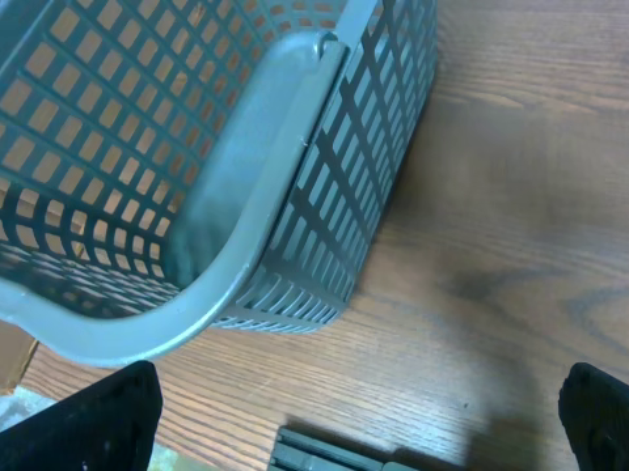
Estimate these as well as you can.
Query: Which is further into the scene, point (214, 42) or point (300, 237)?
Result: Point (214, 42)
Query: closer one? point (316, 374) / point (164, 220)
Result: Point (316, 374)
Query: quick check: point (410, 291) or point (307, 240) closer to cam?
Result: Point (307, 240)
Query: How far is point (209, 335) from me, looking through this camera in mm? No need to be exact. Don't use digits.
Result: Four hundred eighty-three millimetres
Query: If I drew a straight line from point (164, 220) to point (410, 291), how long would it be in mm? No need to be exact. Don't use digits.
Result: Two hundred eighty-two millimetres
